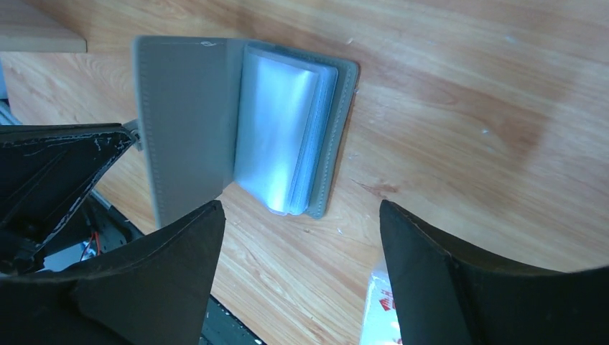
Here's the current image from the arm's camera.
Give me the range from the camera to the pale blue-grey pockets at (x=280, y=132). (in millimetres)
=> Approx. 188 mm
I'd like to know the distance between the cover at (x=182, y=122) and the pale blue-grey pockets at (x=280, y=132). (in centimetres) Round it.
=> Approx. 6 cm
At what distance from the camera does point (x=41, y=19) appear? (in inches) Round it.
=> Approx. 13 in
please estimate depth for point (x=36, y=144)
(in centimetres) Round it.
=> Approx. 16 cm
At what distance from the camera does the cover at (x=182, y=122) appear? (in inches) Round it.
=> Approx. 7 in
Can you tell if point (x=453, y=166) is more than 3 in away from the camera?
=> Yes
